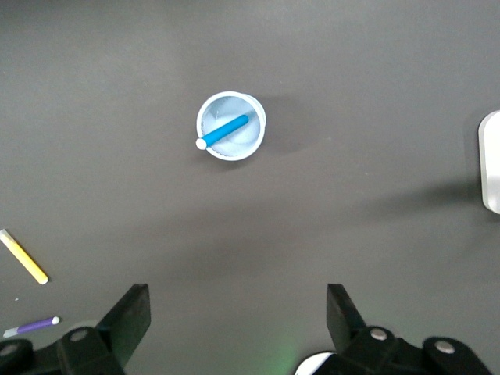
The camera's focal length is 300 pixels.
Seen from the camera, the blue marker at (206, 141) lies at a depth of thirty-nine centimetres.
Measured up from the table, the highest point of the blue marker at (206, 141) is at twelve centimetres.
